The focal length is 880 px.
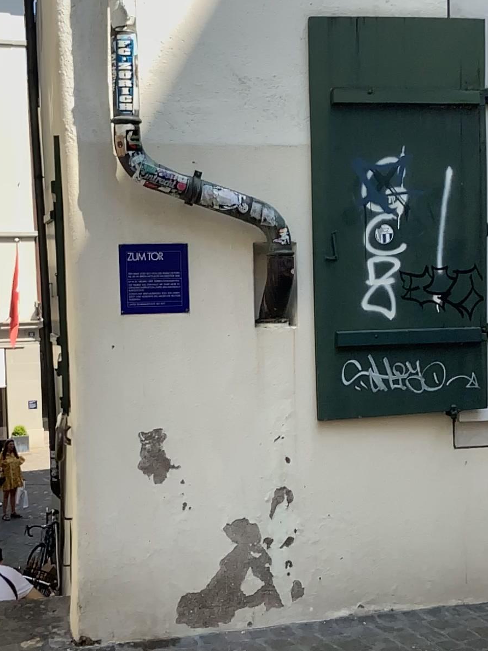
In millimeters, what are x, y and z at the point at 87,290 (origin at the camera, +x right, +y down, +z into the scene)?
(-617, -137, 3435)

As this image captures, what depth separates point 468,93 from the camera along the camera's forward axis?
3.75m

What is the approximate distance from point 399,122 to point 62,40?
1408 millimetres

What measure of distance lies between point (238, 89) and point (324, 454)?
5.11 feet

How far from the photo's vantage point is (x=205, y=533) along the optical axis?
3.58 metres

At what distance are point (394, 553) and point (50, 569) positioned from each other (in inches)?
74.4

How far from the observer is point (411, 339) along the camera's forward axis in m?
3.75

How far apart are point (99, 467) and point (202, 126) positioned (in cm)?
143

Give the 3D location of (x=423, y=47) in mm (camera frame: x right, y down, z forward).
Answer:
(750, -1158, 3701)

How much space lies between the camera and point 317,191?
144 inches

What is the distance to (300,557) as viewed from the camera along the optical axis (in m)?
3.70

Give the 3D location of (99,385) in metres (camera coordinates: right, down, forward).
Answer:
(-0.58, 0.24, 3.47)

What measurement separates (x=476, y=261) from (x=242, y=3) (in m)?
1.46

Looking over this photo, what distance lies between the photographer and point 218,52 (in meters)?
3.54

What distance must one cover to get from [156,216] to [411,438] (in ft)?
4.79

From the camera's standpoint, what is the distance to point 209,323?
358 centimetres

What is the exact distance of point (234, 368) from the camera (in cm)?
360

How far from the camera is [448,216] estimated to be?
376cm
